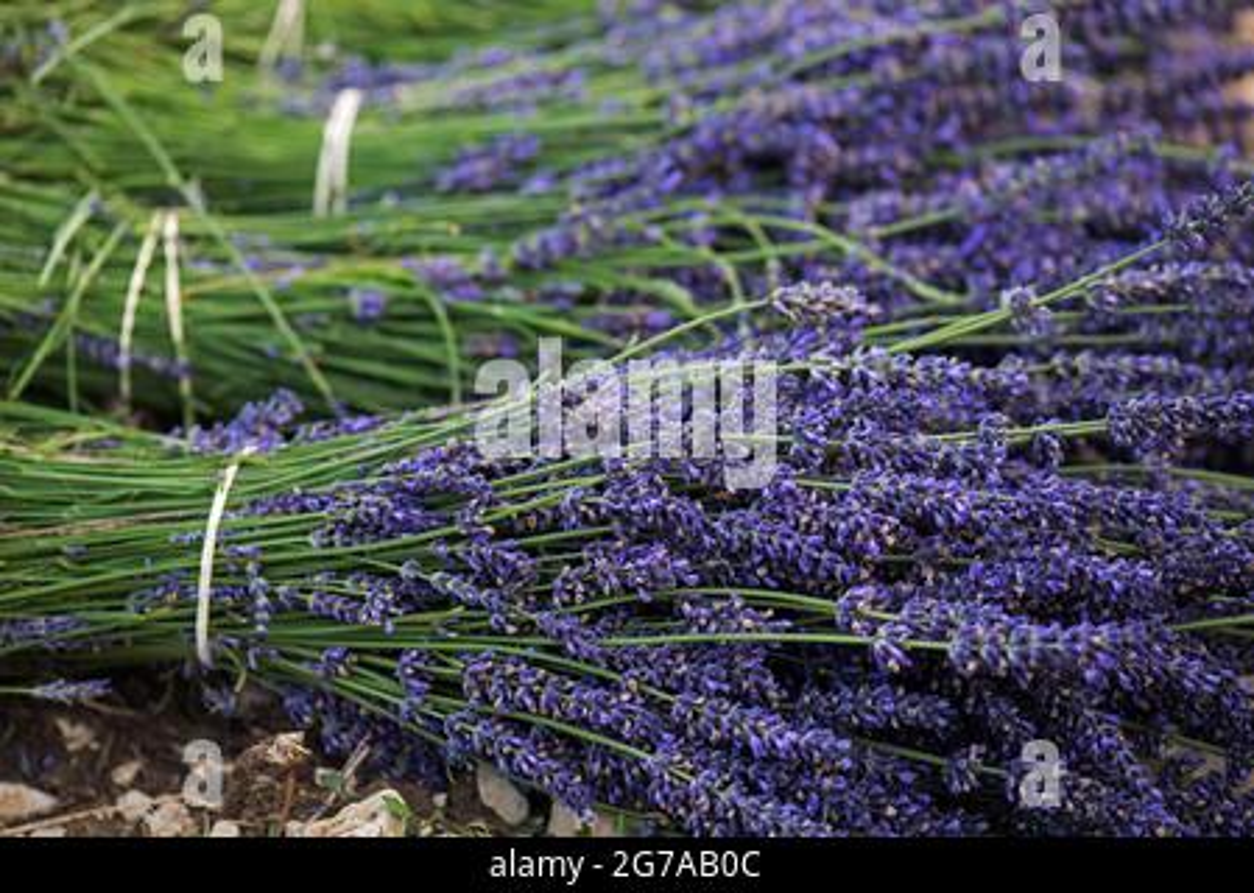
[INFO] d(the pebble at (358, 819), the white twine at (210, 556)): 0.135m
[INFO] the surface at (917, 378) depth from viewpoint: 0.949m
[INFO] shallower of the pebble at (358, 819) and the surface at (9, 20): The pebble at (358, 819)
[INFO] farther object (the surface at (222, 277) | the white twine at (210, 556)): The surface at (222, 277)
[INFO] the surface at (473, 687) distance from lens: 0.949m
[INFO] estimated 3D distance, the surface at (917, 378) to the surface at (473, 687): 0.229m
